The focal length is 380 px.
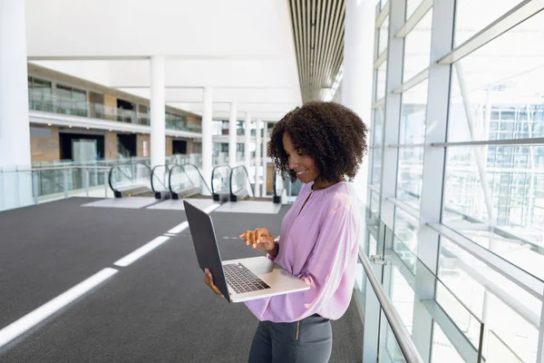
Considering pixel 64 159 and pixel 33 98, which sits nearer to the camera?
pixel 33 98

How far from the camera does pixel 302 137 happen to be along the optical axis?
4.48 feet

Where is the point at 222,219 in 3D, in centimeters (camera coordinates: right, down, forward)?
(-106, 81, 813)

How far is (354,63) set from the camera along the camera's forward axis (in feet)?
23.1

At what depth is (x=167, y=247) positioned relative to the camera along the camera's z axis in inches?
224

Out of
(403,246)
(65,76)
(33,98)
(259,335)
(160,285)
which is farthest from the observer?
(65,76)

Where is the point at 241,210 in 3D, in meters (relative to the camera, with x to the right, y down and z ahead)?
(-0.74, 0.72, 9.29)

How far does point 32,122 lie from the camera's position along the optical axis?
17234mm

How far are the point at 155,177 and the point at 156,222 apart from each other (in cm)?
589

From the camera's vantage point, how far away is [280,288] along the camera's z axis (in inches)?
48.9

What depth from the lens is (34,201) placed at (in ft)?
31.4

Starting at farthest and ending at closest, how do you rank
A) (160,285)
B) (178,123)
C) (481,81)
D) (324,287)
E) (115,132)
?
(178,123)
(115,132)
(481,81)
(160,285)
(324,287)

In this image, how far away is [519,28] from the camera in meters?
5.74

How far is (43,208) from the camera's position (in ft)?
29.4

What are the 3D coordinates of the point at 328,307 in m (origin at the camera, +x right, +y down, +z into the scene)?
(0.20, 0.44, 1.34)

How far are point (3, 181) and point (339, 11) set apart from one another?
28.8ft

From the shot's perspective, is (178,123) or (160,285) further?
(178,123)

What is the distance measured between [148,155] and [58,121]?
12.1m

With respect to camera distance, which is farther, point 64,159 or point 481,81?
point 64,159

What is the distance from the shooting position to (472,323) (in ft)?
3.42

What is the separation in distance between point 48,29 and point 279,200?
9270 mm

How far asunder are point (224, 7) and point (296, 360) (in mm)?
12050

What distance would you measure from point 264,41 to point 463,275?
8.98m
